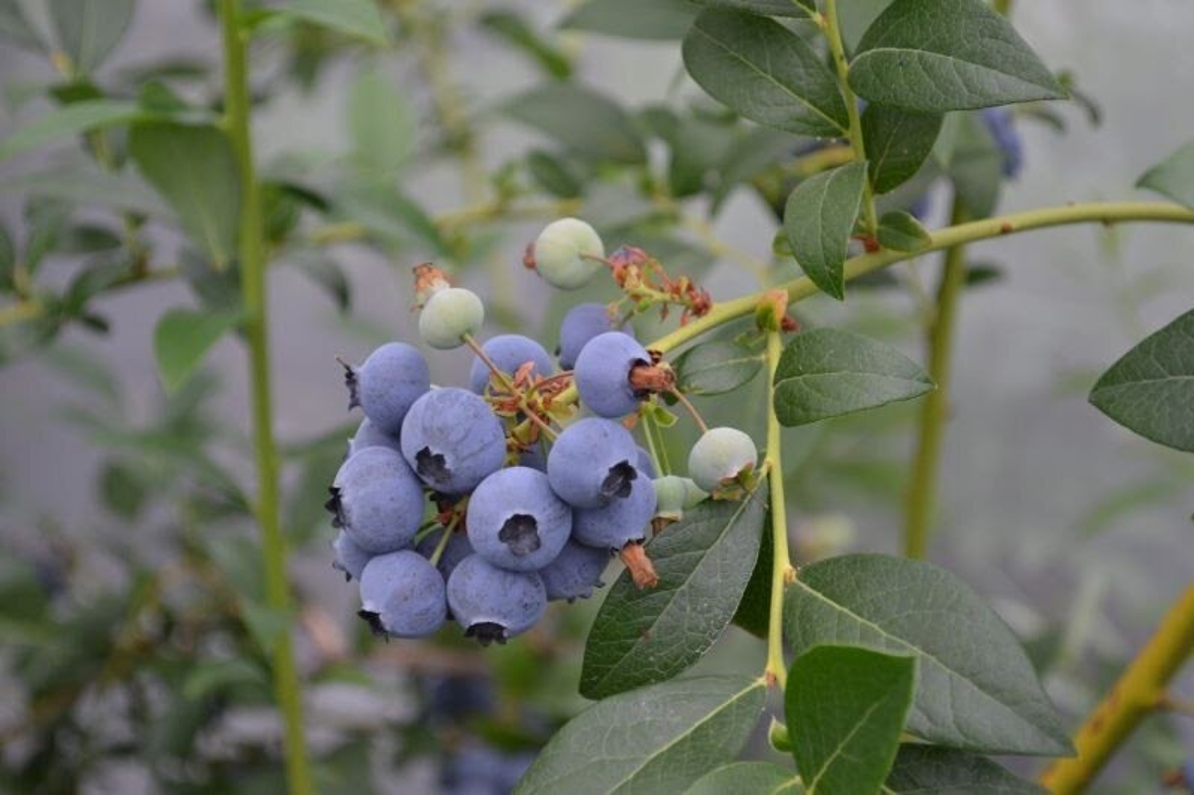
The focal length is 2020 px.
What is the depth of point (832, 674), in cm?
26.6
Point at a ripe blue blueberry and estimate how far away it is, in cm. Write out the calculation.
Location: (452, 440)
Endpoints: (418, 400), (484, 478)
Span in the image = √((484 − 418)² + (478 − 400)²) = 102 px
Real span ≈ 1.5 cm
Depth = focal length × real span ÷ span in the image = 2020 × 1.5 ÷ 102 = 29.7 cm
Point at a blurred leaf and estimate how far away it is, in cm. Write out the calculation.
Location: (764, 73)
Endpoints: (691, 30), (846, 123)
Span in the image = √((846 − 691)² + (123 − 30)²) = 181 px
Real span ≈ 3.0 cm
Depth = focal length × real span ÷ span in the image = 2020 × 3.0 ÷ 181 = 33.5 cm
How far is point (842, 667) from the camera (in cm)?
26.4
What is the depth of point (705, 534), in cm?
31.1
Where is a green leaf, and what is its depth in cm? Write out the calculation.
Location: (942, 645)
Endpoints: (805, 567), (1070, 746)
Span in the image = √((1070 − 805)² + (746 − 567)²) = 320 px
Real span ≈ 4.6 cm
Depth = focal length × real span ÷ span in the image = 2020 × 4.6 ÷ 320 = 29.0 cm
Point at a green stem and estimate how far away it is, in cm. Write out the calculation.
Location: (776, 528)
Endpoints: (773, 331), (779, 686)
Span in the image = √((779 − 773)² + (686 − 331)²) = 355 px
Real span ≈ 5.4 cm
Depth = focal length × real span ÷ span in the image = 2020 × 5.4 ÷ 355 = 30.7 cm
